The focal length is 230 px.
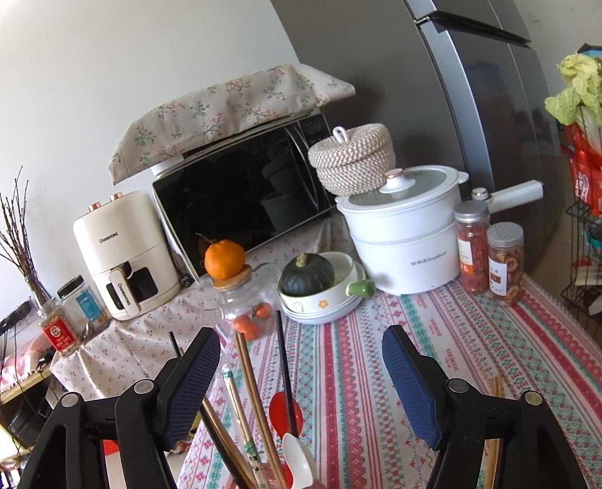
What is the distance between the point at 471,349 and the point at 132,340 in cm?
73.6

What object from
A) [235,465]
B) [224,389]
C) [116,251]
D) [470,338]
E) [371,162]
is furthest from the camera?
[116,251]

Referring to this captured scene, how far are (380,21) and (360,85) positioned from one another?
0.23 metres

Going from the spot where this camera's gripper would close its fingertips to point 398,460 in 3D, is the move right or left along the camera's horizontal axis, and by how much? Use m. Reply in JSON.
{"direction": "right", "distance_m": 0.104}

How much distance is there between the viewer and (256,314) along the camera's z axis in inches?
22.89

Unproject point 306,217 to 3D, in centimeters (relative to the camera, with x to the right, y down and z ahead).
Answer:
(1.0, -9.0, 71.3)

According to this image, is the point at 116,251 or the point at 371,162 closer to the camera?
the point at 371,162

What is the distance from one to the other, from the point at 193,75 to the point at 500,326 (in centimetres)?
109.8

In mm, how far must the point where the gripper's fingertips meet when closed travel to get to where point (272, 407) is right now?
98

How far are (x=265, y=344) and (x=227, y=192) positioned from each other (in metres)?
0.34

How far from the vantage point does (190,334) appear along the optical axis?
0.66m

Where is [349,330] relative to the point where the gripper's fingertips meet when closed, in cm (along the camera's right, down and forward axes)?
(8.1, 9.7, 33.7)

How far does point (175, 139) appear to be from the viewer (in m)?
0.50

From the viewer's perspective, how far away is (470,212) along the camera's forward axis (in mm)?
356

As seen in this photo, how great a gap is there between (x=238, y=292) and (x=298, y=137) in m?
0.40

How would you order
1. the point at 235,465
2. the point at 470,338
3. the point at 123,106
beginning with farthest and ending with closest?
1. the point at 123,106
2. the point at 470,338
3. the point at 235,465

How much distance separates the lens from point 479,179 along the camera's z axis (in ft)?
1.80

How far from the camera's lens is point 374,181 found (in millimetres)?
495

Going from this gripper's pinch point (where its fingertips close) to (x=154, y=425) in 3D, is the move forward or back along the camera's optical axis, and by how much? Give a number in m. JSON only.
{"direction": "back", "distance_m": 0.071}

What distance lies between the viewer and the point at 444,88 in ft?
1.63

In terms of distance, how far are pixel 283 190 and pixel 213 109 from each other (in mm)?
262

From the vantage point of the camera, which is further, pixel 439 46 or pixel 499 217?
pixel 499 217

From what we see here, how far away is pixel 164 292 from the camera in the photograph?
64.1cm

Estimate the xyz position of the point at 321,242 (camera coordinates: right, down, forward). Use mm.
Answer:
(53, -30, 768)

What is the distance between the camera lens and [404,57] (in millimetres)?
531

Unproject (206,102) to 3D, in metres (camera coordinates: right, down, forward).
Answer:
(-0.209, -0.329, 0.519)

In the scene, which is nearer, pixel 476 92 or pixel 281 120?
pixel 476 92
